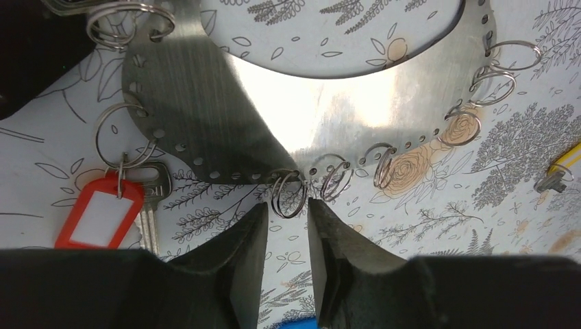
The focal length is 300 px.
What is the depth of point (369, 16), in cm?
12.0
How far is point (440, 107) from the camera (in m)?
0.16
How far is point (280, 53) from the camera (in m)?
0.11
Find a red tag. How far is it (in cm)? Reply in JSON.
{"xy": [103, 214], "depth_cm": 12.0}
